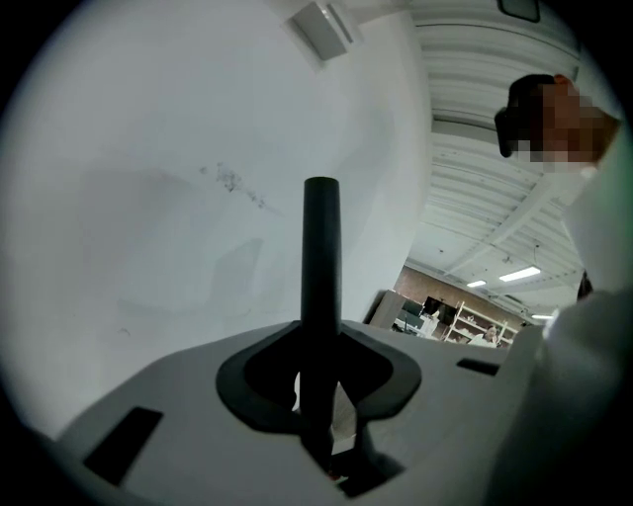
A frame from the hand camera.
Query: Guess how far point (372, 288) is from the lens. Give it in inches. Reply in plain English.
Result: From the lens, point (372, 288) is about 30 inches away.
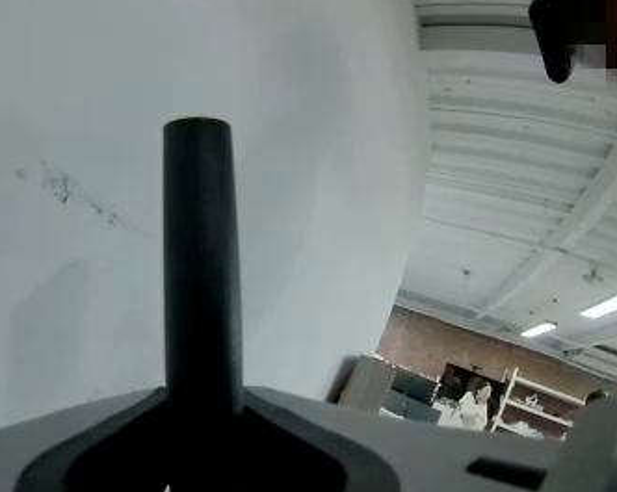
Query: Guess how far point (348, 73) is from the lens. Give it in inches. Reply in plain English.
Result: From the lens, point (348, 73) is about 20 inches away.
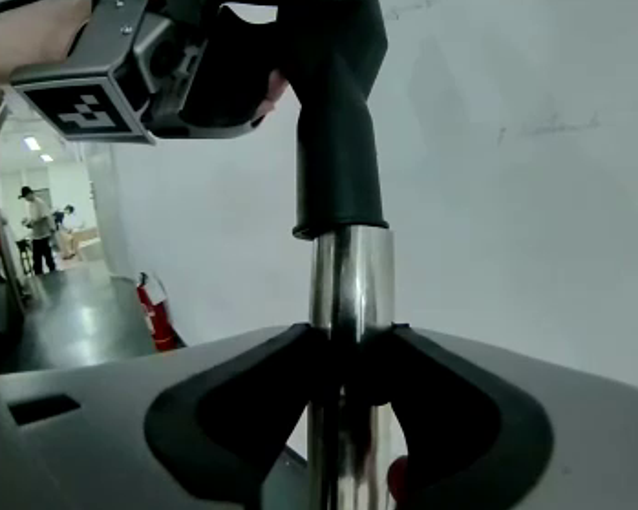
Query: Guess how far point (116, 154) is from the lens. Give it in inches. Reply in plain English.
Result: From the lens, point (116, 154) is about 71 inches away.
